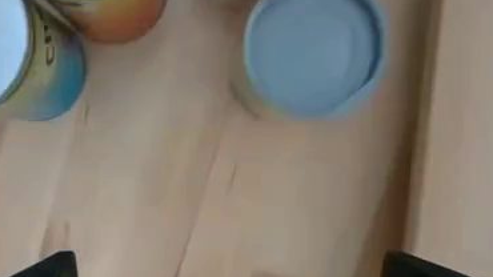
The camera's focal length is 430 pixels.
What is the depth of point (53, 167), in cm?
27.7
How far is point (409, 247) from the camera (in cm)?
25.0
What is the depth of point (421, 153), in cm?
24.1
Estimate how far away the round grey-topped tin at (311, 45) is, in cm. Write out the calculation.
Real size: about 6.3 cm
Opposite edges: (244, 45), (384, 45)
Apparent size = 384 - 244 = 140 px
Depth = focal length * real size / apparent size = 430 * 6.3 / 140 = 19.4 cm
